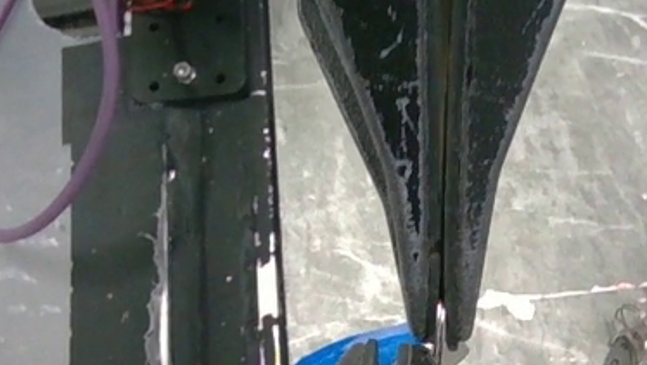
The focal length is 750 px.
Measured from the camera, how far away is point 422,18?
0.366 ft

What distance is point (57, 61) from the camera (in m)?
0.495

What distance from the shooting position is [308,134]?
0.451 metres

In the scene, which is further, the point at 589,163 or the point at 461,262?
the point at 589,163

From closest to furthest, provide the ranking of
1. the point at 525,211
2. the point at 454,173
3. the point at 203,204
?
1. the point at 454,173
2. the point at 525,211
3. the point at 203,204

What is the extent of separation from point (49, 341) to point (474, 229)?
0.360 m

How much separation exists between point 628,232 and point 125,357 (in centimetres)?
28.5

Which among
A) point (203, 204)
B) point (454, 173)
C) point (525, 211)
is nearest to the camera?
point (454, 173)

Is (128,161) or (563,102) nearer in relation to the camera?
(563,102)

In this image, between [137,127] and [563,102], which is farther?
[137,127]

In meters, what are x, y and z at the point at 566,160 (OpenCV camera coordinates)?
(0.138, -0.013, 0.416)

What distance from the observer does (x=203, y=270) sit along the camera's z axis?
0.431m

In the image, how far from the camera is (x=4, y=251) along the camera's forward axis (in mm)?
457

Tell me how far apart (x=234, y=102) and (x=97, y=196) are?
0.315ft

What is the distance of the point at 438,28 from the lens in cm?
11.4

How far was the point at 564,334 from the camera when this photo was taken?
0.382 metres

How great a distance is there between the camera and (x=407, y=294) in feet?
0.466

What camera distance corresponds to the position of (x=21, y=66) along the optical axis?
0.499 meters

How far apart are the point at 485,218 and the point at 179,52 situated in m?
0.373

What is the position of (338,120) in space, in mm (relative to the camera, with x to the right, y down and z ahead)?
(10, -36, 451)

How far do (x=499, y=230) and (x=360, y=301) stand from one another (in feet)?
0.283

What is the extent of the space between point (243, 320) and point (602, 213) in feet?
0.682

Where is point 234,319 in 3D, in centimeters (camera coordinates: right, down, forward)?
(-4.8, 7.6, 41.8)
